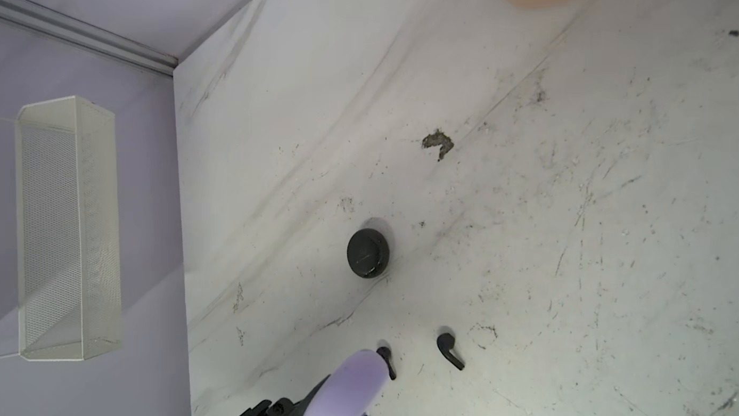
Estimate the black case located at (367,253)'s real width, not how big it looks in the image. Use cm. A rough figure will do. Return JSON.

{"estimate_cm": 5}

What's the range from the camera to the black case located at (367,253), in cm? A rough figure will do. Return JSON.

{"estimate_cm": 37}

